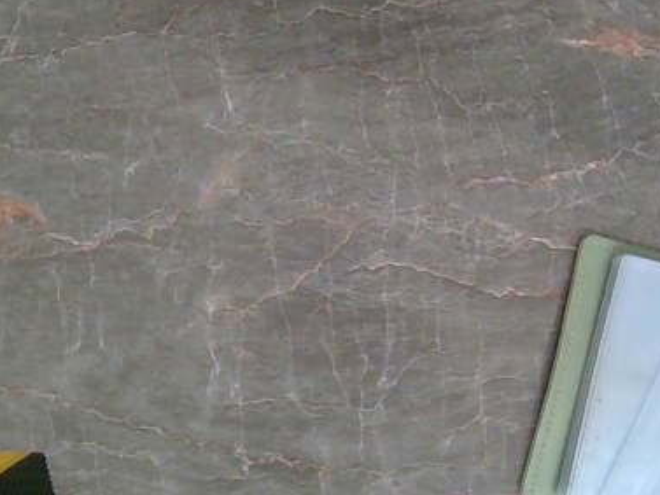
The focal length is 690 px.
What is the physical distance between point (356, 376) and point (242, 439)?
0.155ft

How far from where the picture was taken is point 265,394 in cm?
25.7

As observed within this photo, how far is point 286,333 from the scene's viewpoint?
0.257m

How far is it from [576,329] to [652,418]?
4.2 centimetres

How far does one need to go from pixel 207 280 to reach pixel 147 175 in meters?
0.044

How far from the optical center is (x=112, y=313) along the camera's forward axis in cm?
25.7

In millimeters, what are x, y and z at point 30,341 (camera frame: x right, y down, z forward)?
(-108, 34, 257)

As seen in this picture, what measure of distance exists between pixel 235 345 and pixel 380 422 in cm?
6.1

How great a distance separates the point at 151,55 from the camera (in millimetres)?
259

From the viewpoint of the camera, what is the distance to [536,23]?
0.261 m

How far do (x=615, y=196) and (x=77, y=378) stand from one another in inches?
8.36

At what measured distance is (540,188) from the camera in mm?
259

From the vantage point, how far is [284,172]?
25.9 cm

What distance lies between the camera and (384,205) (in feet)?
0.849

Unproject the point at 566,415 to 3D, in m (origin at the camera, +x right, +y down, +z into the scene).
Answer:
(0.090, 0.064, 0.257)

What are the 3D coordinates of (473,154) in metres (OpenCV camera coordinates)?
(0.055, -0.035, 0.259)

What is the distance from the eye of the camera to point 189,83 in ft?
0.851

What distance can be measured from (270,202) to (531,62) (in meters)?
0.114
